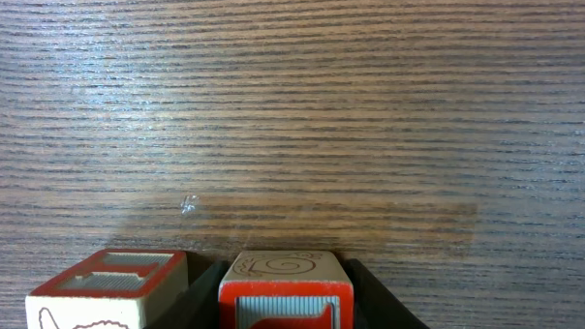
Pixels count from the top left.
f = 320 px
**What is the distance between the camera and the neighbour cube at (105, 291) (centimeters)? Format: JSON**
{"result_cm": 7.6}

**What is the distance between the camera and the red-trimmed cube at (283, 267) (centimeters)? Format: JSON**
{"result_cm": 7.9}

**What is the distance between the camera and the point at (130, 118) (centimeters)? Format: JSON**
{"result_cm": 9.8}

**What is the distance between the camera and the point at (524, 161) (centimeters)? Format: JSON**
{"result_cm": 9.4}

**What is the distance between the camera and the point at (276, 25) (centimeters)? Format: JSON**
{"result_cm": 9.3}

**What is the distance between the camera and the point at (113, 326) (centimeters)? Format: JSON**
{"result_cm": 7.3}

